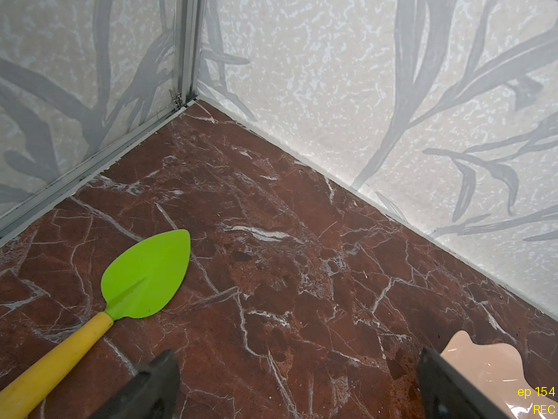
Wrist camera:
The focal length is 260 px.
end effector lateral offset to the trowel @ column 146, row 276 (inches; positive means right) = -6.4
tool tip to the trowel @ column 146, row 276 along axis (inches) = 6.5
